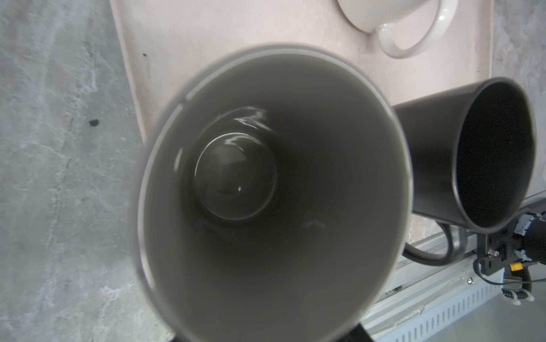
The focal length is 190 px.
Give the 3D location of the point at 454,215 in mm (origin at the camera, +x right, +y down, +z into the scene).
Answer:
(102, 20, 104)

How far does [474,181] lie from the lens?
140mm

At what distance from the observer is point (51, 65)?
0.12 m

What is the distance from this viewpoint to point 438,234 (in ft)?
0.83

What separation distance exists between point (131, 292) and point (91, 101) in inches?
5.15

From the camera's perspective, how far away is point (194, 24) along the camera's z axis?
13.9cm

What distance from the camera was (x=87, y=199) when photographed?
13.2 centimetres

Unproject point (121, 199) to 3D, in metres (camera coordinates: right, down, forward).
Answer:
(-0.106, 0.016, 0.138)

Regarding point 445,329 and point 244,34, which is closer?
point 244,34

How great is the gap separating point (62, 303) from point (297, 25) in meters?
0.27

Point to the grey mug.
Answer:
(266, 192)

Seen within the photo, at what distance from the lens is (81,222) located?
0.13 metres

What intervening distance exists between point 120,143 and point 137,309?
118mm

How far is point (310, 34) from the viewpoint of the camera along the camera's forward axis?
16.7cm

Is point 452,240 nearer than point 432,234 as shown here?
Yes

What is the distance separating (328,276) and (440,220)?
0.303 feet

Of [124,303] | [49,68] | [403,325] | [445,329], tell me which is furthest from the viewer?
[445,329]

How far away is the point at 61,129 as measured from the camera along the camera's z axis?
0.12 metres
